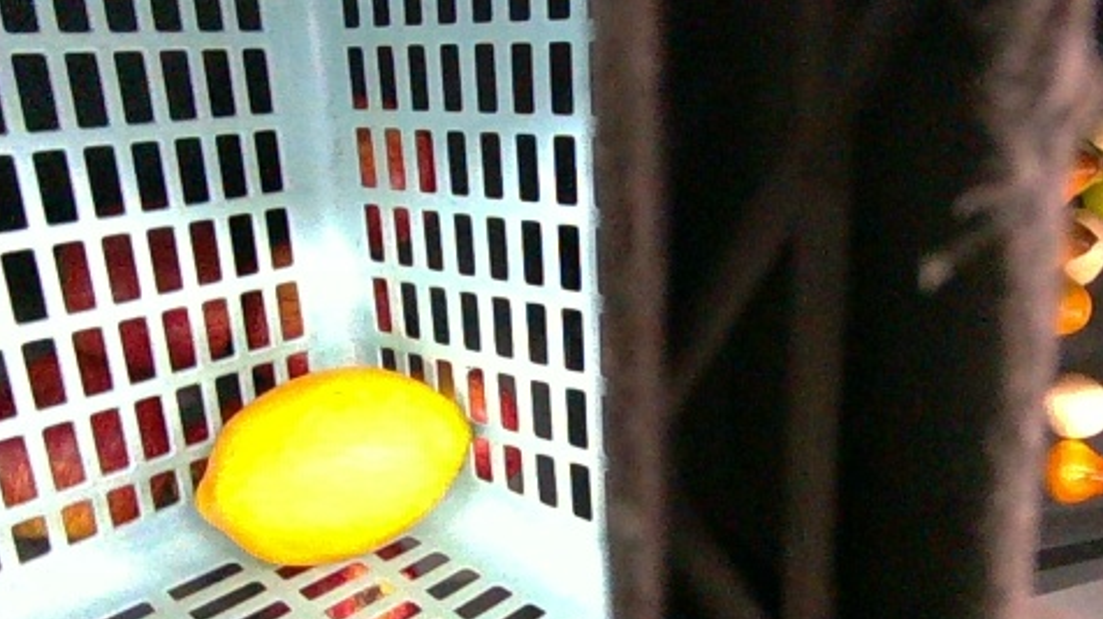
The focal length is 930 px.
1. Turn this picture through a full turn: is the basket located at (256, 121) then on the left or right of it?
Left
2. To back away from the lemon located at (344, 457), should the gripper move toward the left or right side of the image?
Right
